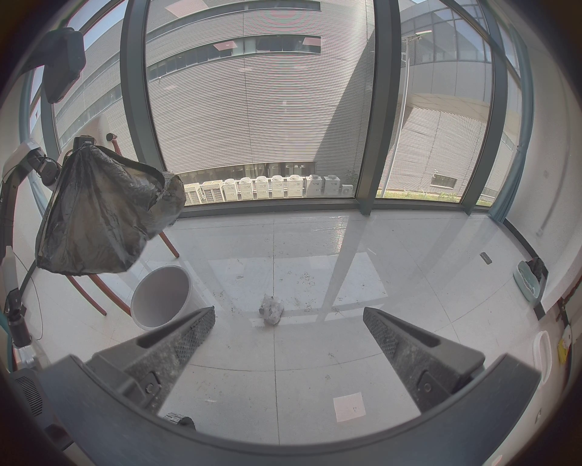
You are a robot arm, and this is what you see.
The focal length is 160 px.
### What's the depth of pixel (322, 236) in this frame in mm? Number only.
826

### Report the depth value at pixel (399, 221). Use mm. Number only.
910

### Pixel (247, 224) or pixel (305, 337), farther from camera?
pixel (247, 224)

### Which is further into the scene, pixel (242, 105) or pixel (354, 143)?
pixel (354, 143)

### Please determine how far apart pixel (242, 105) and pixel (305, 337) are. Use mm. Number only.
1060

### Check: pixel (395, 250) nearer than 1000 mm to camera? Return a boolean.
true

